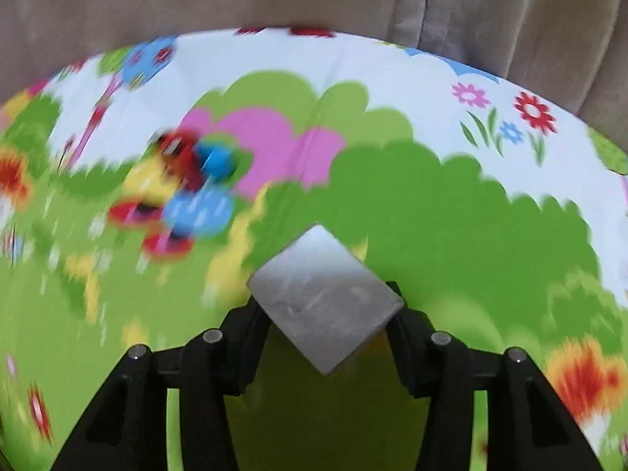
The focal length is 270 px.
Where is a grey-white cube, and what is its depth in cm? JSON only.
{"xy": [324, 298], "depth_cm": 7.8}
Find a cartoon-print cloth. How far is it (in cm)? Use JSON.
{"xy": [455, 228], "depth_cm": 14.1}
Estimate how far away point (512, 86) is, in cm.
16.6
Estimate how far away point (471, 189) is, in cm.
15.1
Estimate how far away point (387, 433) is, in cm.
8.7
